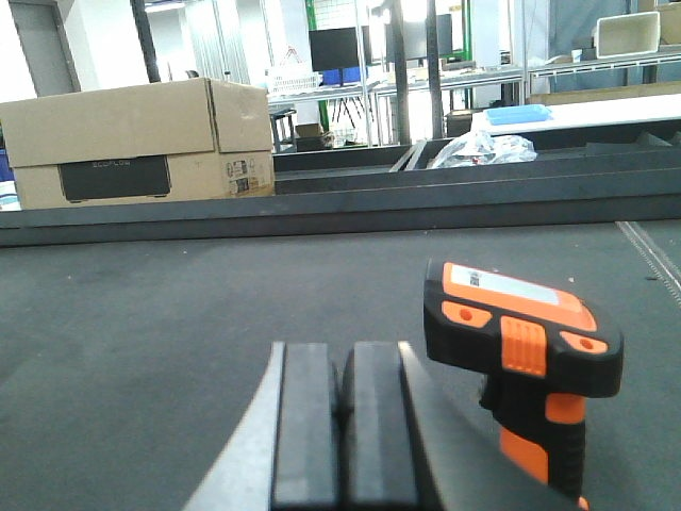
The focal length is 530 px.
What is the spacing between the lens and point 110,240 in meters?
1.081

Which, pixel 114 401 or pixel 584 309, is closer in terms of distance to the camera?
pixel 584 309

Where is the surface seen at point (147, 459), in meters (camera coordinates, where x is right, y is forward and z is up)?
(-0.163, 0.457, -0.189)

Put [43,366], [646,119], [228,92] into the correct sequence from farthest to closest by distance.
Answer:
[646,119] → [228,92] → [43,366]

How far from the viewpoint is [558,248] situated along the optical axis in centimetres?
75.4

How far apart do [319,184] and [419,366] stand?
1144 mm

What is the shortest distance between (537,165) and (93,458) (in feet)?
3.020

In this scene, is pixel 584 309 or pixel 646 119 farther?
pixel 646 119

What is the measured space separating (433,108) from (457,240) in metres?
1.210

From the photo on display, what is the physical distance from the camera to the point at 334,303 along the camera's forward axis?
0.688 m

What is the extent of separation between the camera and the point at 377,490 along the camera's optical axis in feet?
0.241

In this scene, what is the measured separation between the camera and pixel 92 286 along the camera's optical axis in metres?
0.860

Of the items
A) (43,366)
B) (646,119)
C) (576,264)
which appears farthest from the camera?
(646,119)

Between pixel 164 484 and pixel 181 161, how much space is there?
0.700 metres

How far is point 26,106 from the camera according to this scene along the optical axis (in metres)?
1.055

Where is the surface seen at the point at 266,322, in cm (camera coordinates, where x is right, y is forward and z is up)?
(-8.9, 66.7, -10.5)

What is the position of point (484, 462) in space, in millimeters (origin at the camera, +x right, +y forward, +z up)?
(22, 77, -32)

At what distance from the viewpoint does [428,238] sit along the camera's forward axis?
0.865m

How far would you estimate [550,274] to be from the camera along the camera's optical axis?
0.682 metres

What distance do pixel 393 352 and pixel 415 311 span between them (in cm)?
54.2

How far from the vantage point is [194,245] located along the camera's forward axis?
39.35 inches

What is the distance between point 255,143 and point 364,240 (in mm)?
391
